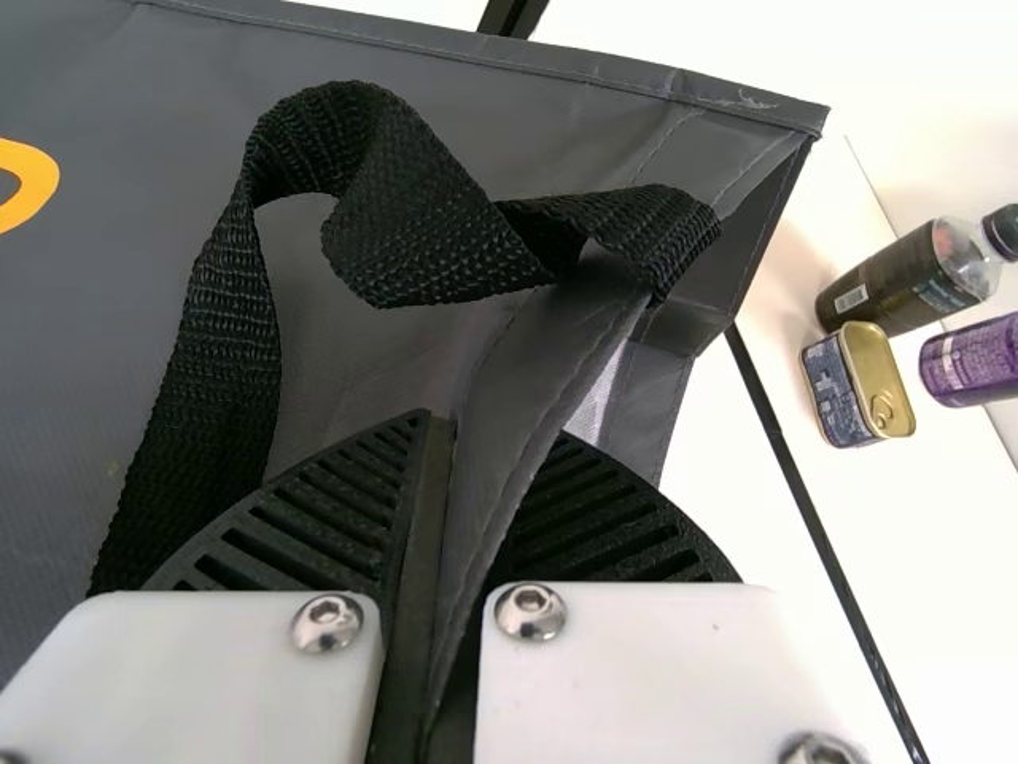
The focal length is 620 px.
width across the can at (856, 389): 7.0 centimeters
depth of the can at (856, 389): 49.0 centimeters
